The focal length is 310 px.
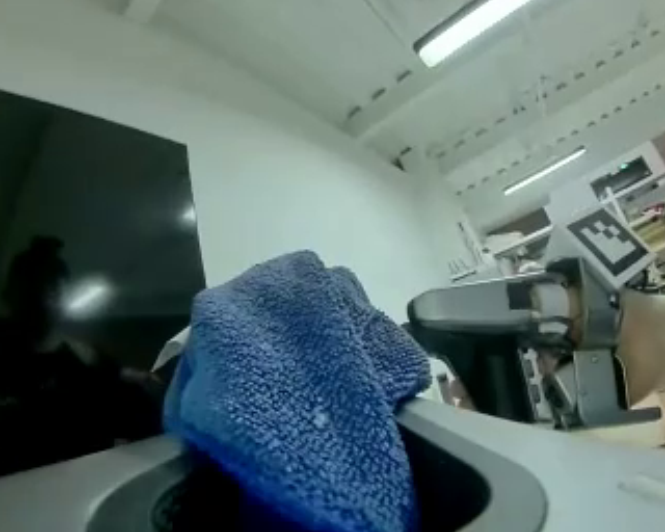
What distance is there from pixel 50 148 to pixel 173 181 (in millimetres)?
175

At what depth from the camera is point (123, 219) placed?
0.34m

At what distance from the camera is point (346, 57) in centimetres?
167.1

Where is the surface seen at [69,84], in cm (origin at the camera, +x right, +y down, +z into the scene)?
(-79.8, -55.3, 68.1)

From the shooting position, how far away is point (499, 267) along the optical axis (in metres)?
1.93

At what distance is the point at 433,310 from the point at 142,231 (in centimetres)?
35.5

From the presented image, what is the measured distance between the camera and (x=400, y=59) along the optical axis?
5.869ft

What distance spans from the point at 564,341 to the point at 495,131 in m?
3.48

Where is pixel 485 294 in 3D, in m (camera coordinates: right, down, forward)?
(0.091, 0.017, 0.179)

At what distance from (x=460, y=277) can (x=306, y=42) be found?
6.574ft

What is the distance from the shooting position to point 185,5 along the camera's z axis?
106.4 cm

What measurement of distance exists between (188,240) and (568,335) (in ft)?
1.41

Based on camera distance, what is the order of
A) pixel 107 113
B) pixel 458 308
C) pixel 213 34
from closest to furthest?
1. pixel 458 308
2. pixel 107 113
3. pixel 213 34

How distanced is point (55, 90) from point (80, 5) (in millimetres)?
490

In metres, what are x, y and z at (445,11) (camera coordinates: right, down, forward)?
(0.692, -1.484, 1.475)

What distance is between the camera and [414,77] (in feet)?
6.33

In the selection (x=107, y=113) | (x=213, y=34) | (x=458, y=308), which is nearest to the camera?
(x=458, y=308)

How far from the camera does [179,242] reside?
0.40 m

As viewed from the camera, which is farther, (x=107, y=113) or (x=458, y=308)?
(x=107, y=113)

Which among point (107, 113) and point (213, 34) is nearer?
point (107, 113)

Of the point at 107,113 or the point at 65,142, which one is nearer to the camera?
the point at 65,142

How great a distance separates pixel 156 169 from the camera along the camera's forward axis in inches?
15.81

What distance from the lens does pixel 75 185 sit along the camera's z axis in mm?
298
